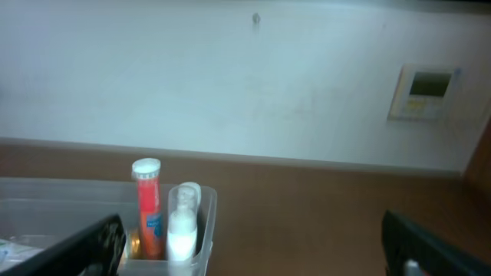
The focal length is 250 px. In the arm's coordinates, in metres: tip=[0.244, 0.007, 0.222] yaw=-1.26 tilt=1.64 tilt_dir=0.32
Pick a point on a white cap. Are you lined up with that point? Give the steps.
White cap: at (146, 165)
Where the gripper would land if lowered vertically: below the image
Offset right in the image ≈ -0.120 m
Offset up in the image ≈ 0.203 m
Image right, in the arm's axes = (cos(yaw), sin(yaw)) = (cos(-1.26), sin(-1.26)) = (0.306, -0.952)
Image up, in the arm's axes = (-sin(yaw), cos(yaw)) = (0.952, 0.306)
Move = offset right · image right + offset up · image up = -0.120 · (0.306, -0.952) + 0.203 · (0.952, 0.306) = (0.157, 0.176) m
Target = tip + move = (0.244, 0.007) + (0.157, 0.176) = (0.401, 0.183) m
Length of the move = √(0.157² + 0.176²) = 0.236 m
Lined up (within 0.02 m)? 0.236 ≥ 0.02, so no
